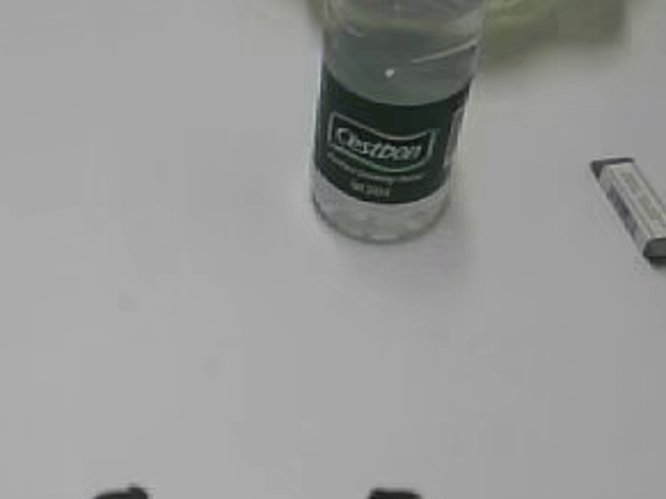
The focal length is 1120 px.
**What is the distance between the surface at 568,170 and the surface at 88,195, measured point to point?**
approximately 0.22 meters

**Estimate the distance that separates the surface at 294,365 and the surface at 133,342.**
approximately 0.06 meters

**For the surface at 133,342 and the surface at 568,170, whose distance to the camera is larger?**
the surface at 568,170

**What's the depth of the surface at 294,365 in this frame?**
approximately 0.43 meters

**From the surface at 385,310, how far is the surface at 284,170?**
approximately 0.09 meters

